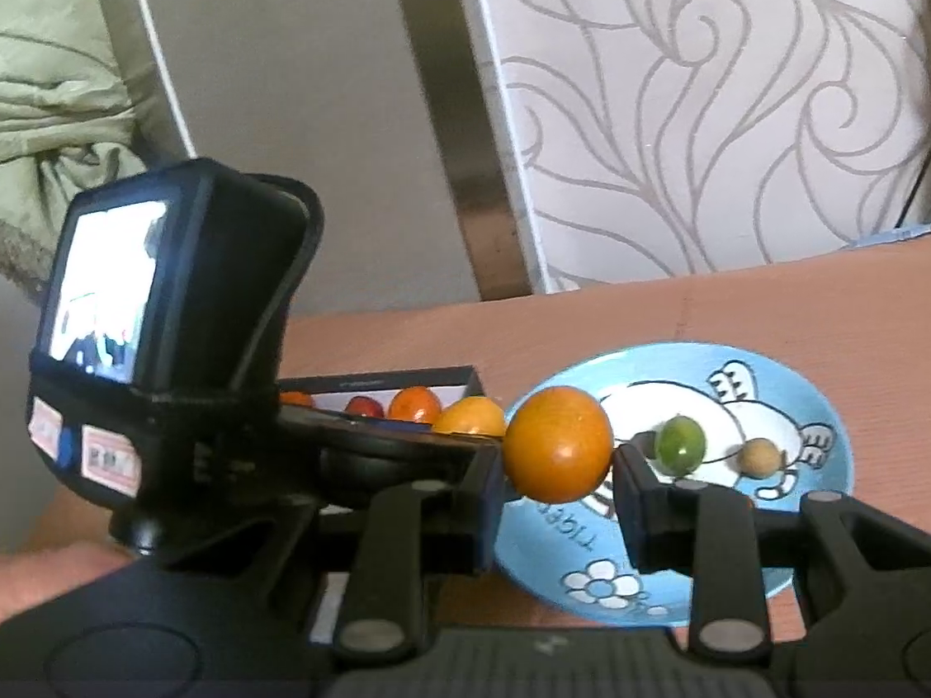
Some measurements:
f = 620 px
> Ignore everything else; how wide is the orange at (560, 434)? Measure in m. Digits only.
0.025
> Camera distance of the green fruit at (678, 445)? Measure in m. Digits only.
0.333
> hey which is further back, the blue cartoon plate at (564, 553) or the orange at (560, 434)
blue cartoon plate
